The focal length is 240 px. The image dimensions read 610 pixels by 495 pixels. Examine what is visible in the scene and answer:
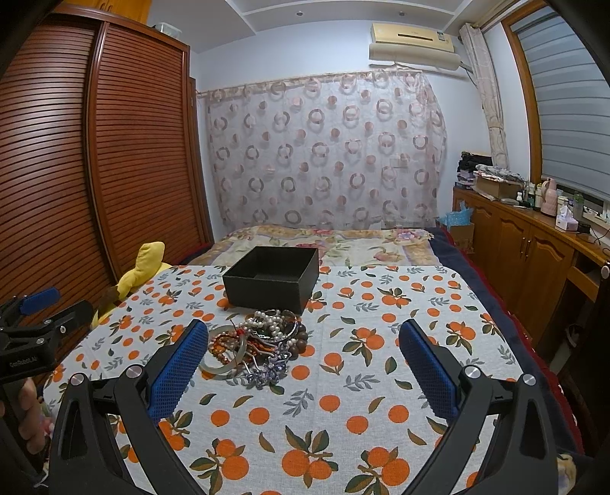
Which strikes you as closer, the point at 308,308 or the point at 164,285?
the point at 308,308

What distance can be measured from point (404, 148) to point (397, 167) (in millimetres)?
195

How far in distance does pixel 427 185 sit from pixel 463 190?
14.32 inches

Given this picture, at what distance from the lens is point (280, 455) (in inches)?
5.98

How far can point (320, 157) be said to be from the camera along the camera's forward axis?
202.0cm

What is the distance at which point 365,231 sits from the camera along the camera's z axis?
4.948 ft

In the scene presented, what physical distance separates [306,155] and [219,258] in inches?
53.60

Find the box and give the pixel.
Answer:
[273, 278]

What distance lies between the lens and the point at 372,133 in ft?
6.078

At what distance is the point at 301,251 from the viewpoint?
0.439 meters

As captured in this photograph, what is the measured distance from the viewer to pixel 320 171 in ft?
6.805

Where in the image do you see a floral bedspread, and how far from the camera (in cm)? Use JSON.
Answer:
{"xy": [343, 240], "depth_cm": 138.8}

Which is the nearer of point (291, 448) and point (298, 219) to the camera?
point (291, 448)

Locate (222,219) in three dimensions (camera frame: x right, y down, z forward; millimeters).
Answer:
(-881, -405, 2409)

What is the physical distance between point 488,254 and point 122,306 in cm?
199.6

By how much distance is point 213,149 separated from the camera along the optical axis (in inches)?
82.94

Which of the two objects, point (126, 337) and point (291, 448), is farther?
point (126, 337)

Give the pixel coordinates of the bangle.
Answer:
[221, 365]

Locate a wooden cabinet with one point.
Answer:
(534, 243)

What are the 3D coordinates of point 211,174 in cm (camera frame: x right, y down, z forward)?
(-96.3, -86.8, 222.0)

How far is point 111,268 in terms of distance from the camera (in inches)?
28.88
